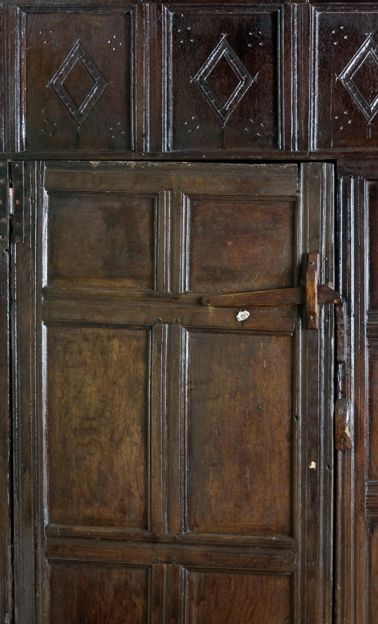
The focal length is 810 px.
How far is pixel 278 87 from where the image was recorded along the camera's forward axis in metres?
2.35

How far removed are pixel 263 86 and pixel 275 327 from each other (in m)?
0.70

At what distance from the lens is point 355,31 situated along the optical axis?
7.75ft

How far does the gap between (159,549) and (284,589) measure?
38 cm

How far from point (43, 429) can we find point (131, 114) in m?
0.96

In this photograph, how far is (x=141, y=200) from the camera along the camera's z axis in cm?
235

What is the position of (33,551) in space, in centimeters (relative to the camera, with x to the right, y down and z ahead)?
(-46, 70, 237)

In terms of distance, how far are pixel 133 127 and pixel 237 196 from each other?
0.36 meters

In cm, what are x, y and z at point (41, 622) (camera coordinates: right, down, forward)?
(-43, 91, 237)

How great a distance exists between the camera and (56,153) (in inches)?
91.9

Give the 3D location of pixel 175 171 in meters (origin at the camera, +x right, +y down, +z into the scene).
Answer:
(-0.04, -0.41, 2.33)

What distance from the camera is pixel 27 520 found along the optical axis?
2365 millimetres

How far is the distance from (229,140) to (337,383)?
2.53 feet

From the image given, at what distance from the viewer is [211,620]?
2.37 meters

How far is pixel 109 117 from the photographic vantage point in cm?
235

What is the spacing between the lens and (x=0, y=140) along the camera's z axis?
92.1 inches

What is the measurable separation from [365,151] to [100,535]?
1.35 meters

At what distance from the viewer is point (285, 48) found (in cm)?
234
